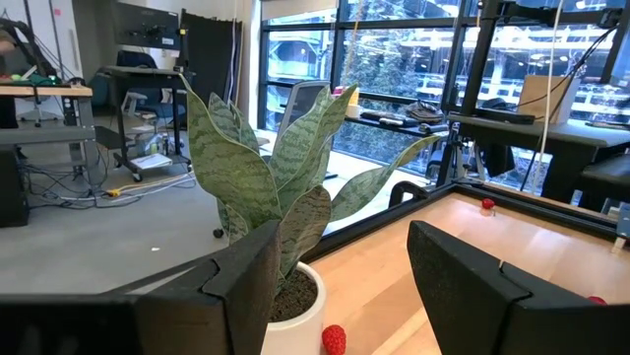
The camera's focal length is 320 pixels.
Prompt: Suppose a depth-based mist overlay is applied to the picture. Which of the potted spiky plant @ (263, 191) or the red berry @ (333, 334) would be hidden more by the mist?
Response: The red berry.

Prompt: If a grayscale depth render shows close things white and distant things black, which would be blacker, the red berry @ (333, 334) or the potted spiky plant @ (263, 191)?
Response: The red berry.

